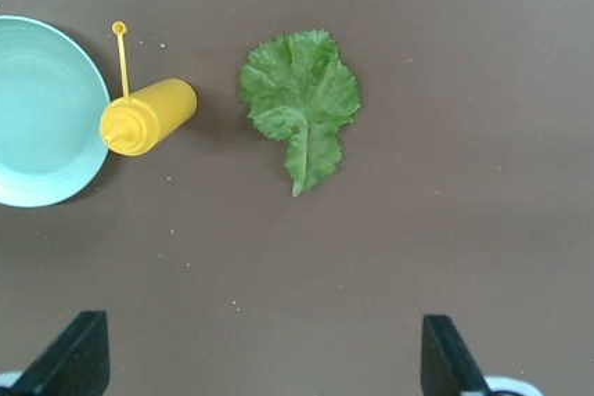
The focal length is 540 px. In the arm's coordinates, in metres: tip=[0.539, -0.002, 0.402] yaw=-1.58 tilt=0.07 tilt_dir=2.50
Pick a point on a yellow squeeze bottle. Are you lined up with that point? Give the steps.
Yellow squeeze bottle: pixel (150, 112)
Spot straight below the gripper: (306, 126)
Gap right in the picture ≈ -0.121 m
Gap up in the picture ≈ 0.031 m
Picture right, in the arm's axes = (cos(yaw), sin(yaw)) = (cos(-1.58), sin(-1.58)) = (-0.009, -1.000)
Picture up, in the arm's axes = (-sin(yaw), cos(yaw)) = (1.000, -0.009)
Move = gap right * picture right + gap up * picture up = -0.121 * (-0.009, -1.000) + 0.031 * (1.000, -0.009) = (0.032, 0.121) m
Target = tip + move = (0.539, -0.002) + (0.032, 0.121) = (0.571, 0.119) m
Length of the move = sqrt(0.032^2 + 0.121^2) = 0.125 m
Lined up (within 0.02 m)? 0.125 >= 0.02, so no
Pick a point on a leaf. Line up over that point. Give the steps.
Leaf: pixel (297, 87)
Spot straight below the gripper: (306, 126)
Gap right in the picture ≈ -0.010 m
Gap up in the picture ≈ 0.039 m
Picture right, in the arm's axes = (cos(yaw), sin(yaw)) = (cos(-1.58), sin(-1.58)) = (-0.009, -1.000)
Picture up, in the arm's axes = (-sin(yaw), cos(yaw)) = (1.000, -0.009)
Move = gap right * picture right + gap up * picture up = -0.010 * (-0.009, -1.000) + 0.039 * (1.000, -0.009) = (0.039, 0.010) m
Target = tip + move = (0.539, -0.002) + (0.039, 0.010) = (0.578, 0.008) m
Length of the move = sqrt(0.039^2 + 0.010^2) = 0.040 m
Lined up already (within 0.02 m)? 0.040 >= 0.02, so no
